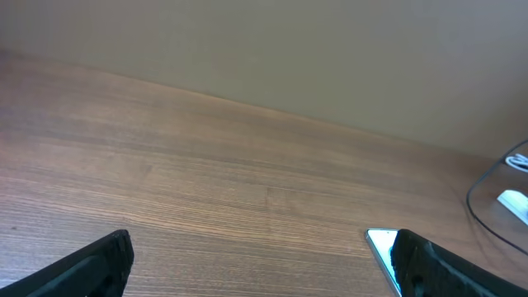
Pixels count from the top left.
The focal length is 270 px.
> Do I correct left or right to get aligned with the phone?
Right, judging by the image.
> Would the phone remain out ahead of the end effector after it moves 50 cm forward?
no
